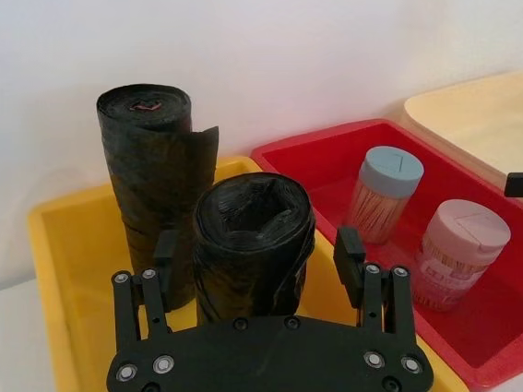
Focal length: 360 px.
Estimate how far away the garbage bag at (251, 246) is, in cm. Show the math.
Actual size ≈ 4.3 cm
Edge pixels: (193, 252), (313, 240)
Size in pixels = sqrt((313 - 193)^2 + (252 - 240)^2) = 121 px
Depth = focal length * actual size / size in pixels = 360 * 4.3 / 121 = 12.8 cm
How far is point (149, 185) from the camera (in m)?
0.191
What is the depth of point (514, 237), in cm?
30.9
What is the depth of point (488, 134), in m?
0.564
